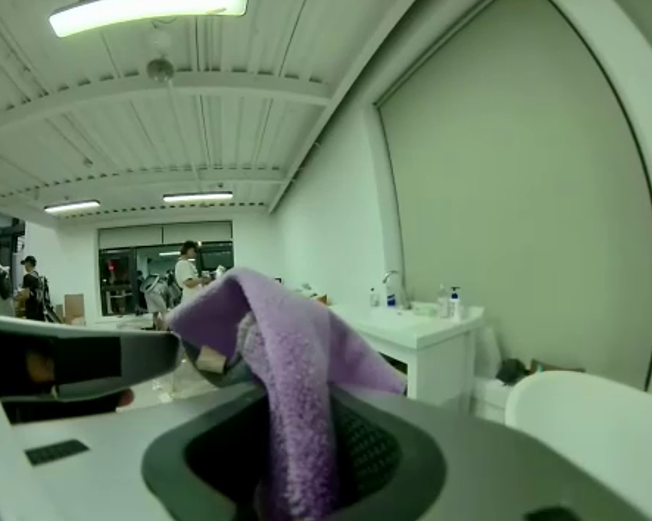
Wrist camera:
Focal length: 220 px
[request] What's farther from the viewpoint: the cloth at (289, 374) or the spot at pixel (178, 158)?
[reply] spot at pixel (178, 158)
[request] How far does the camera sit from the spot at pixel (401, 128) (m)? A rough figure will do. Digits only.
[reply] 1.6
[request] what is distance of the spot at pixel (117, 259) to the camera
Answer in m. A rough figure will do. Digits only.
[reply] 3.5
[request] Find the depth of the spot at pixel (205, 97). Answer in m. A rough figure will do. Digits only.
[reply] 1.8
[request] From this vantage point, how far off is the spot at pixel (156, 175) (m)? A rough figure will do. Digits only.
[reply] 2.8
[request] Quick check: how far is the spot at pixel (205, 97) from the cloth at (289, 374) (m)? A rough figure will do. Digits only.
[reply] 2.6
